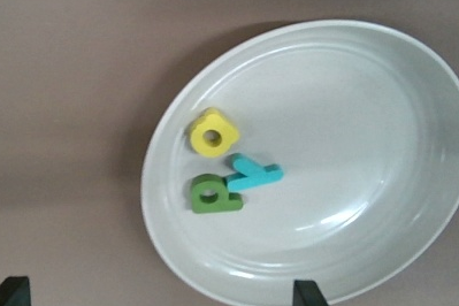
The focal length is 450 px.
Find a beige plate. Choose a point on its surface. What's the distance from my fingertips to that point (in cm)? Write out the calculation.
Where the fingertips would meet: at (165, 289), depth ≈ 16.4 cm
Beige plate: at (377, 137), depth ≈ 27.4 cm
Forward = object depth − fingertip depth = 27.4 − 16.4 = 11.0 cm
Right of the fingertips ≈ 12.4 cm
Down from the fingertips ≈ -5.3 cm
Straight-line distance = √(forward² + right² + down²) = √(11.0² + 12.4² + (-5.3)²) = 17.4 cm
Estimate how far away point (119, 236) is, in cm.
29.4
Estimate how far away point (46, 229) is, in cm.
28.6
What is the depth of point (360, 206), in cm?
29.7
